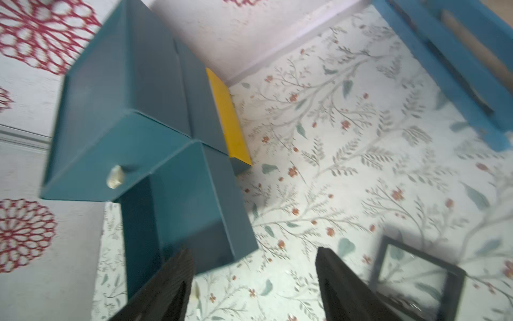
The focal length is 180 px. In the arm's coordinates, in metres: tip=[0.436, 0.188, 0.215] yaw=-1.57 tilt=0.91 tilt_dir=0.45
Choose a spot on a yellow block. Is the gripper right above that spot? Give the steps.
Yellow block: at (234, 137)
Going straight down, the gripper lands at: (323, 237)
Error right in the image ≈ -0.122 m
Error up in the image ≈ 0.150 m
Image right, in the arm's axes = (cos(yaw), sin(yaw)) = (cos(-1.57), sin(-1.57)) = (0.001, -1.000)
Image up, in the arm's axes = (-sin(yaw), cos(yaw)) = (1.000, 0.001)
Move = error right × image right + error up × image up = -0.122 × (0.001, -1.000) + 0.150 × (1.000, 0.001) = (0.150, 0.122) m
Goal = tip + move = (0.436, 0.188) + (0.150, 0.122) = (0.586, 0.310) m
Distance to move = √(0.150² + 0.122²) = 0.193 m
Lined up (within 0.02 m)? 0.193 ≥ 0.02, so no
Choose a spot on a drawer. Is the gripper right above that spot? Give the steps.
Drawer: at (182, 210)
Going straight down, the gripper lands at: (323, 237)
Error right in the image ≈ -0.201 m
Error up in the image ≈ 0.035 m
Image right, in the arm's axes = (cos(yaw), sin(yaw)) = (cos(-1.57), sin(-1.57)) = (0.001, -1.000)
Image up, in the arm's axes = (-sin(yaw), cos(yaw)) = (1.000, 0.001)
Move = error right × image right + error up × image up = -0.201 × (0.001, -1.000) + 0.035 × (1.000, 0.001) = (0.035, 0.201) m
Goal = tip + move = (0.436, 0.188) + (0.035, 0.201) = (0.471, 0.389) m
Distance to move = √(0.035² + 0.201²) = 0.204 m
Lined up (within 0.02 m)? 0.204 ≥ 0.02, so no
